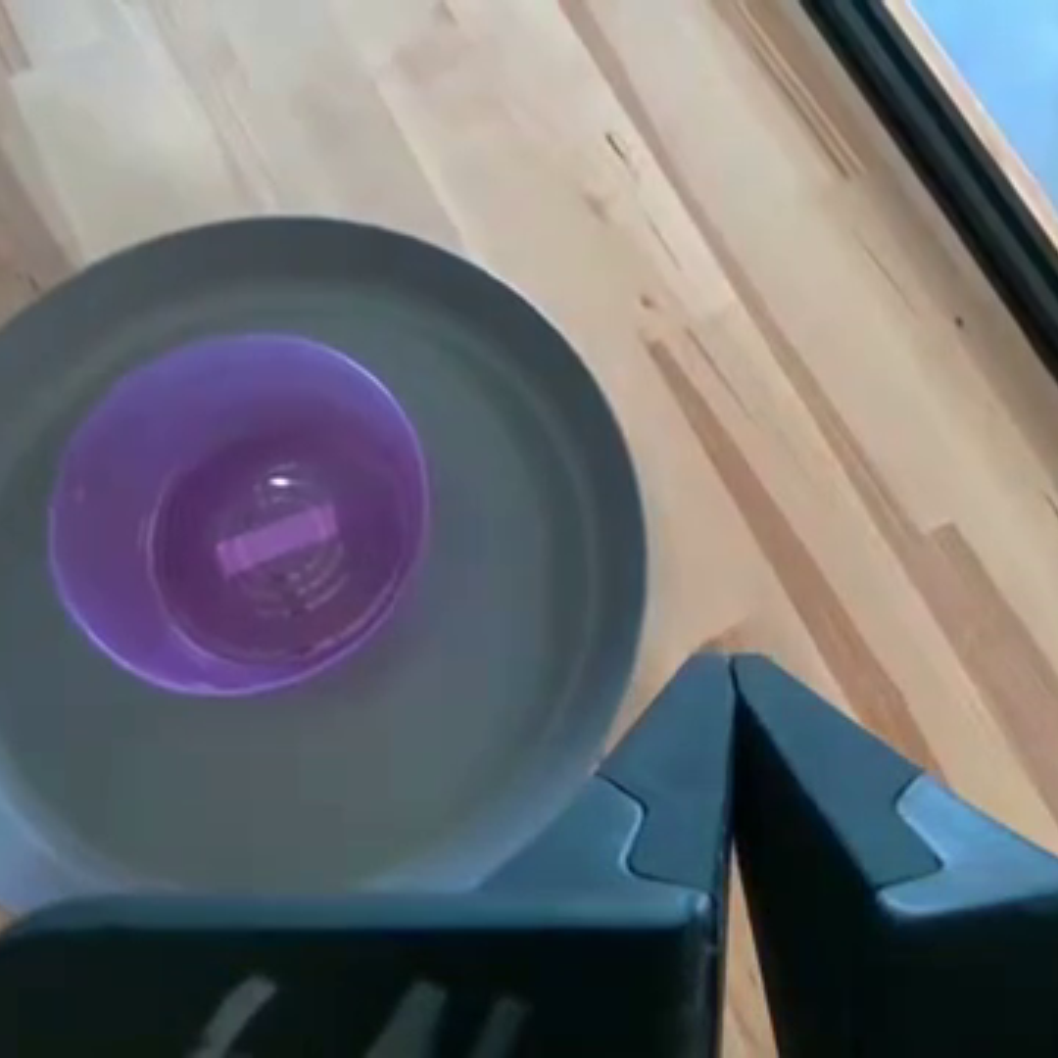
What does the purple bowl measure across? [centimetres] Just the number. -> 13.1
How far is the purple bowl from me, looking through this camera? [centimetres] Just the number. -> 35.4
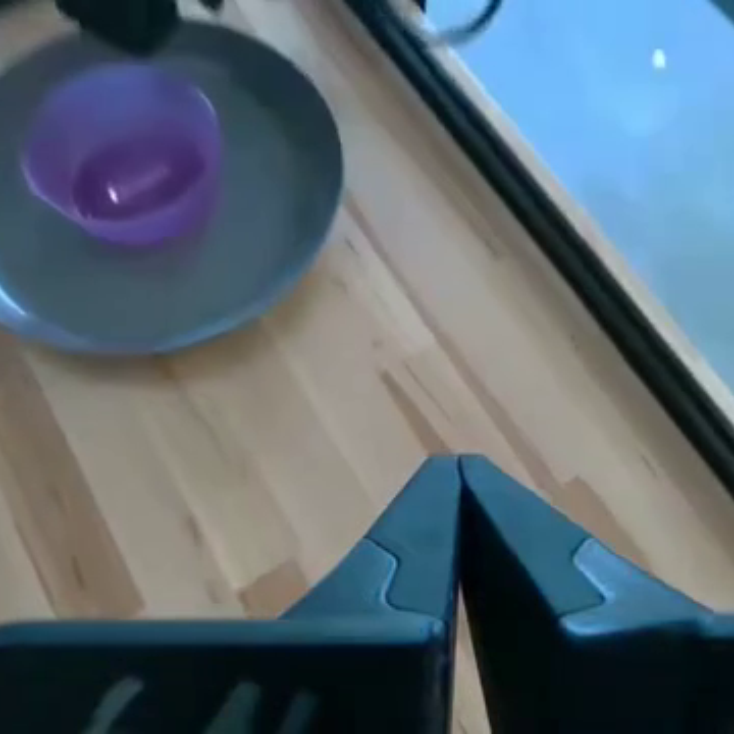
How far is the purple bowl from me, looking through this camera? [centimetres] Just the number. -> 45.8
